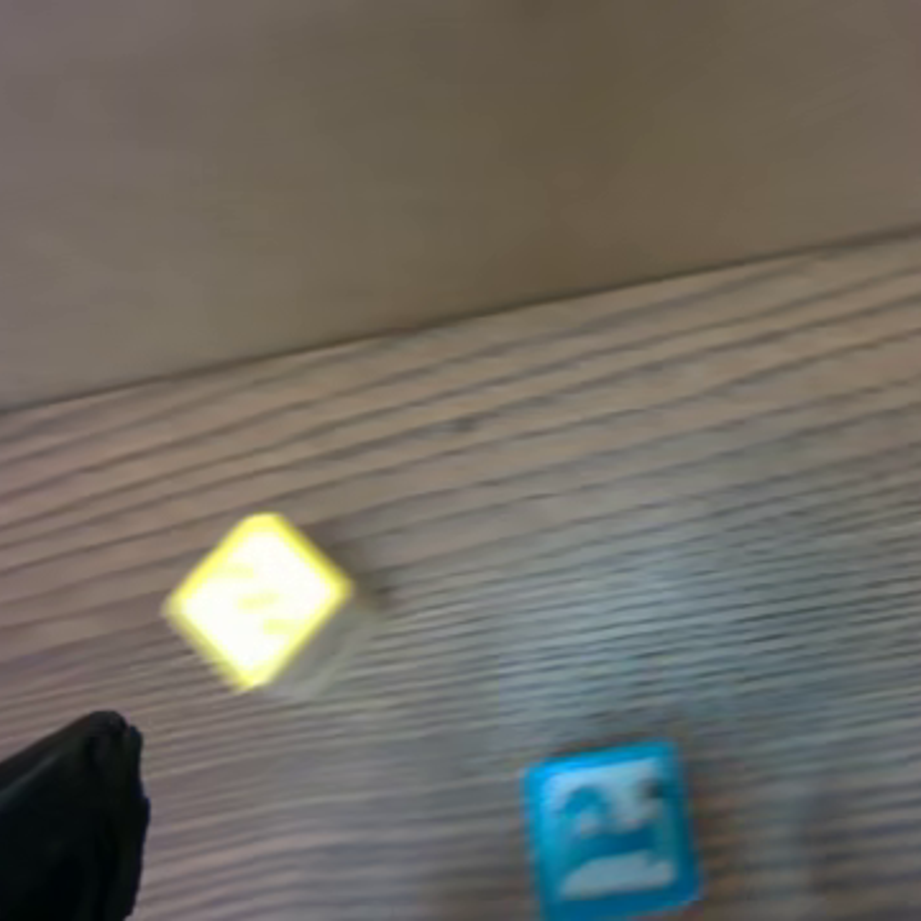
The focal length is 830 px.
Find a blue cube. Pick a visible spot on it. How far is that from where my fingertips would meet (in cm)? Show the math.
Where the fingertips would meet: at (571, 762), depth: about 9.5 cm
Blue cube: at (607, 802), depth: about 16.1 cm
Ahead = object depth - fingertip depth = 16.1 - 9.5 = 6.6 cm
Right of the fingertips: about 0.7 cm
Down from the fingertips: about 3.2 cm
Straight-line distance = sqrt(ahead^2 + right^2 + down^2) = sqrt(6.6^2 + 0.7^2 + 3.2^2) = 7.4 cm
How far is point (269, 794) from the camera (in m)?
0.20
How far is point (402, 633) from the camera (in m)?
0.21
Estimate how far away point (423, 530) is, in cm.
22.0
